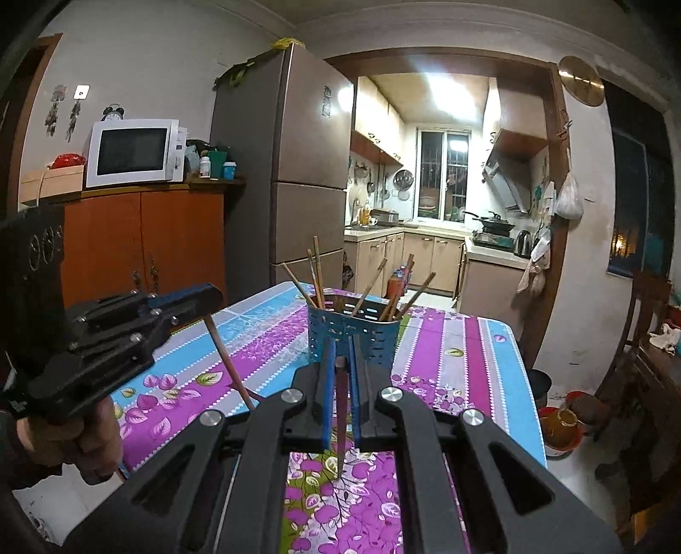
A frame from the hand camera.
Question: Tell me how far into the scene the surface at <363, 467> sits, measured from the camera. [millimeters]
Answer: ~262 mm

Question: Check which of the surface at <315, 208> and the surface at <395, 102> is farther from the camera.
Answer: The surface at <395, 102>

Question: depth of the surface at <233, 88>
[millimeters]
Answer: ~1040 mm

